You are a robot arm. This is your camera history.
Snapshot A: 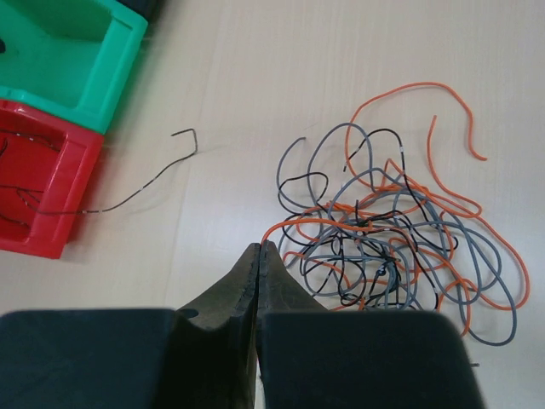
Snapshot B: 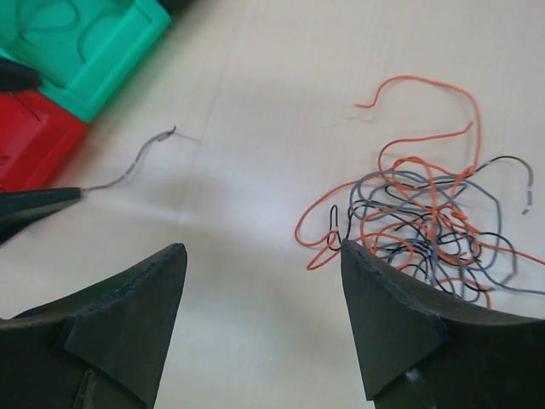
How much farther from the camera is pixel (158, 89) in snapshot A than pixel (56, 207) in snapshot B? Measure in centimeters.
16.1 cm.
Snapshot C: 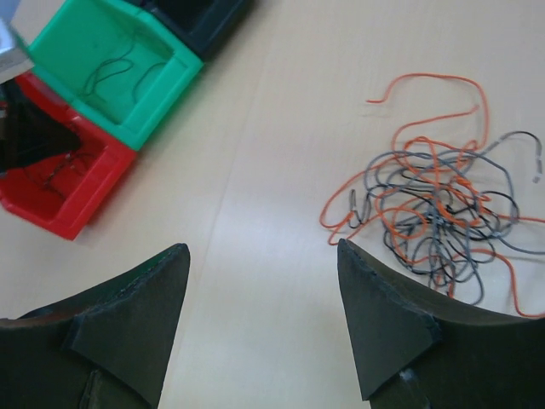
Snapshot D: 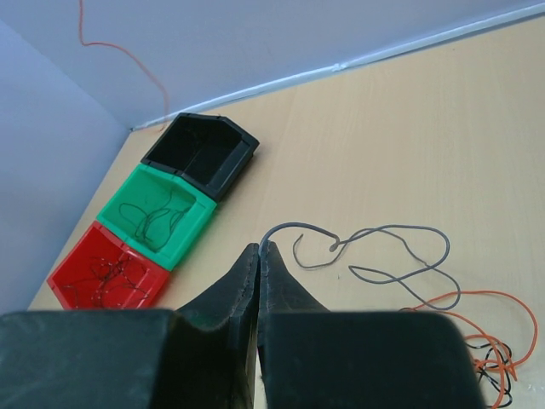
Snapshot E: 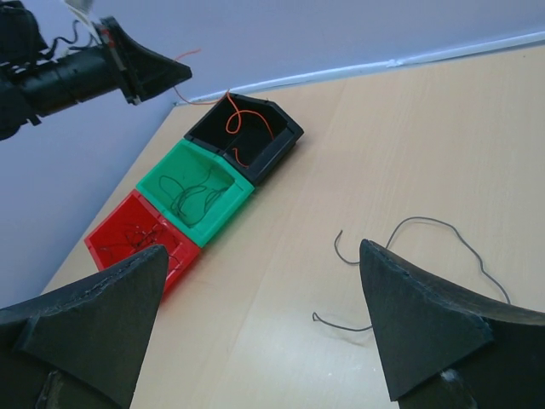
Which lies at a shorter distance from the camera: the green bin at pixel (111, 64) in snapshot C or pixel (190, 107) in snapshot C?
Pixel (190, 107) in snapshot C.
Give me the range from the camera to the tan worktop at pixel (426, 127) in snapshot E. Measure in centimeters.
45.4 cm.
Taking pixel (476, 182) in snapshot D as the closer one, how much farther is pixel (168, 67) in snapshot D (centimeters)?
36.0 cm.
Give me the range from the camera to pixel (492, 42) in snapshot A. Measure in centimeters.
24.2 cm.
